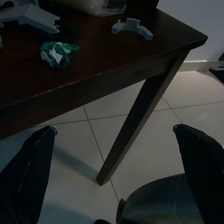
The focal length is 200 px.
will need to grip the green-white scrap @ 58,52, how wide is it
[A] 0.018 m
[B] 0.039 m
B
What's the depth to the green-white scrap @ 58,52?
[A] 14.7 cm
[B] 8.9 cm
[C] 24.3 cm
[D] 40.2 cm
C
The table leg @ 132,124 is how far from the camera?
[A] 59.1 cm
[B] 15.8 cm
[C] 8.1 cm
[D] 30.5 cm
A
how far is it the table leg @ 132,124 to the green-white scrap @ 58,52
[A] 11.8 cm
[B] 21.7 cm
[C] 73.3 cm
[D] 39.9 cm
D
